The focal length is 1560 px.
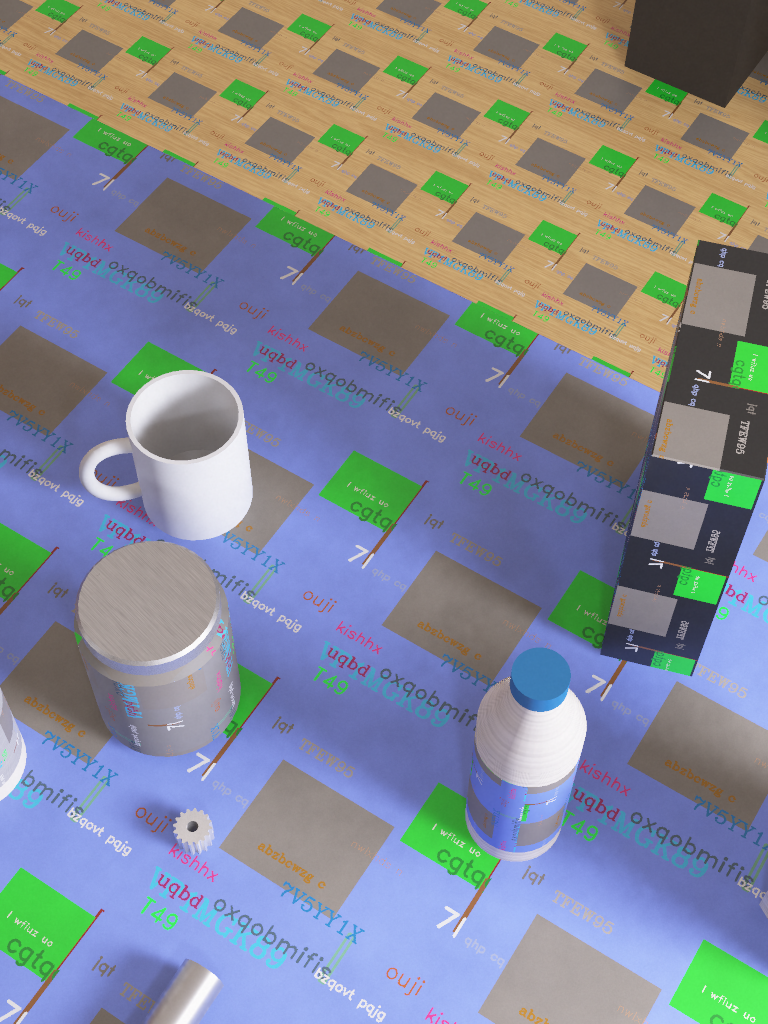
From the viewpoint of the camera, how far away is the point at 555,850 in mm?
932

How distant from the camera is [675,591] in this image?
918 mm

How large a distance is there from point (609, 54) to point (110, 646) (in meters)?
1.85

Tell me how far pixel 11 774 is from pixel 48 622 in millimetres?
114

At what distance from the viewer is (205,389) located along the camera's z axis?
40.39 inches

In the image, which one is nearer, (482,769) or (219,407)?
(482,769)

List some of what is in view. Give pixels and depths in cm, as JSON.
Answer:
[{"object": "bottle", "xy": [525, 758], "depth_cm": 81.5}, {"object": "gear", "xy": [193, 831], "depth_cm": 93.7}]

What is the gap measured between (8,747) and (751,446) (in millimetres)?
461

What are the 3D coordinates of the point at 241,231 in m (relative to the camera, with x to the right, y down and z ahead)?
(-0.110, -0.216, 1.203)

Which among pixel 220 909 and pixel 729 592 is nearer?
pixel 220 909

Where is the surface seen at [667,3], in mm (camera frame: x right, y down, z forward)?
(418, -749, 2304)

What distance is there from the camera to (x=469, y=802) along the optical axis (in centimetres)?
91.2

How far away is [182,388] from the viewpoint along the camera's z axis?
3.369 feet

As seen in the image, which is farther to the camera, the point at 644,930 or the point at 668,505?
the point at 644,930

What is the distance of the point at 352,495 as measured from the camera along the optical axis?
42.14 inches

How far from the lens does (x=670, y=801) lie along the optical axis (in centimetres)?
95.0

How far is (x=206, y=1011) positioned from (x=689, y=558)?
370 mm

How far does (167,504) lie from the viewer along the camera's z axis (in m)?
1.02
